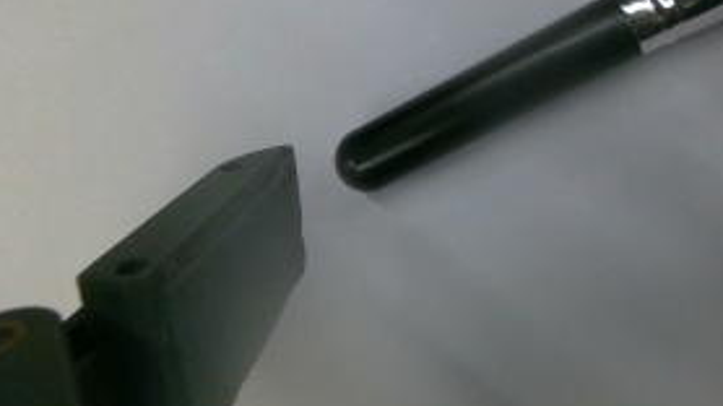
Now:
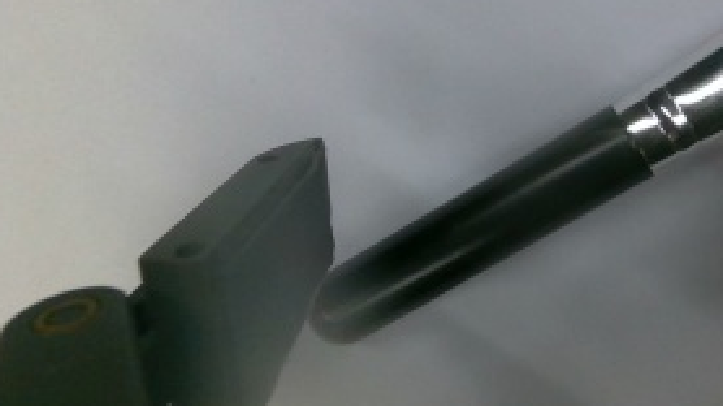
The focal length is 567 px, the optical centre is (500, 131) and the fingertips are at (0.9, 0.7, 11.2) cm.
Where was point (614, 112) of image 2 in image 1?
out of view
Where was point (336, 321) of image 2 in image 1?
[356, 169]
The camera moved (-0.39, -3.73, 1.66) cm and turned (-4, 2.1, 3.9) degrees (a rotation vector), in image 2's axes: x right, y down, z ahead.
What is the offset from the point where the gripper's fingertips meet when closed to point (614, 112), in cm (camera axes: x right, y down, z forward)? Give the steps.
Same point in image 1: out of view, so can't triangulate
Depth: about 11.0 cm
Right of the camera = (x - centre x) * depth / focal length = (614 - 500) * 11.0 / 567 = 2.2 cm
Down from the camera = (y - centre y) * depth / focal length = (112 - 131) * 11.0 / 567 = -0.4 cm
Offset = (right, down, depth) - fingertips = (2.2, -0.4, 11.0) - (0.9, 0.7, 11.2) = (1.3, -1.1, -0.2) cm
Is that point where the fingertips would close? maybe
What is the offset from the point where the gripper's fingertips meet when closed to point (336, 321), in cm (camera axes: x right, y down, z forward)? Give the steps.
Same point in image 1: (356, 169)
Lens distortion: small
Without the rotation = (356, 169) rotated by (4, -2.1, -3.9) degrees = (336, 140)
Shift in y = 140 - 321 = -181 px
Pixels from centre = 140 - 131 = 9 px
Depth = (focal length * move down - pixels from centre * move ahead) / shift = (567 * (-3.73) - 9 * 1.66) / (-181) = (-2114.91 - 14.94) / (-181) = -2129.85 / (-181) = 11.8 cm
Right of the camera = (x - centre x) * depth / focal length = (336 - 500) * 11.8 / 567 = -3.4 cm
Down from the camera = (y - centre y) * depth / focal length = (321 - 131) * 11.8 / 567 = 4.0 cm
Offset = (right, down, depth) - fingertips = (-3.4, 4.0, 11.8) - (0.9, 0.7, 11.2) = (-4.3, 3.3, 0.6) cm
Is that point where the fingertips would close? no
